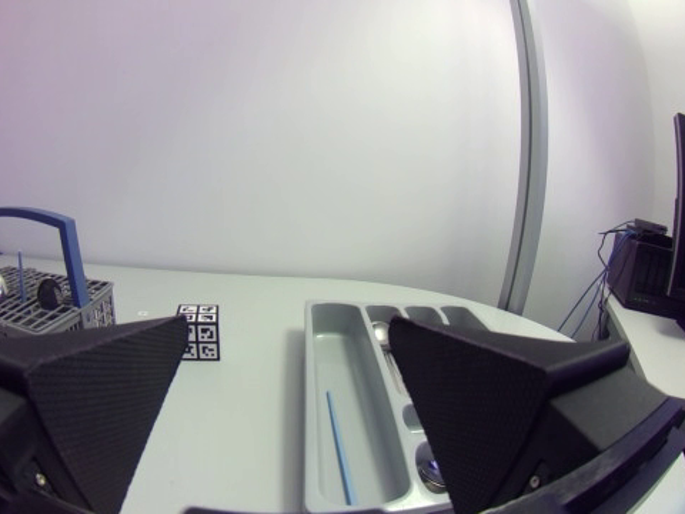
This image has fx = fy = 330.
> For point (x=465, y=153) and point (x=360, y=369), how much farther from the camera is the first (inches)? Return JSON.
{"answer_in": 16.0}
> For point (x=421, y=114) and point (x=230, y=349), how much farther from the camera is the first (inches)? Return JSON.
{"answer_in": 13.4}
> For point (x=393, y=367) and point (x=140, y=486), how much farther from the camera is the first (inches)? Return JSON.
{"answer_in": 9.9}
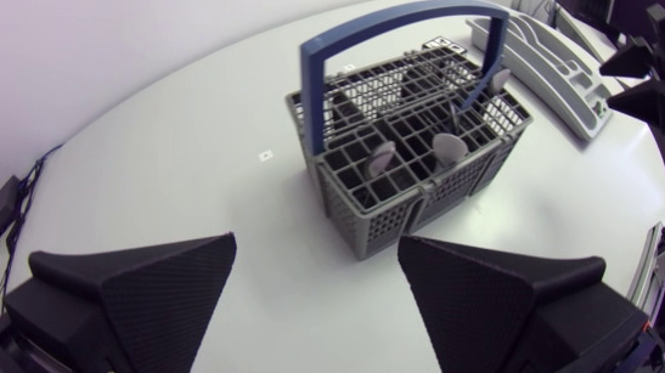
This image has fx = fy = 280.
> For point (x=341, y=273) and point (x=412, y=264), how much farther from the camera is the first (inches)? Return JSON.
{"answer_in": 7.1}
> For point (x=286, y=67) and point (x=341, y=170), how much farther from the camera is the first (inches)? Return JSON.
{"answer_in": 10.8}
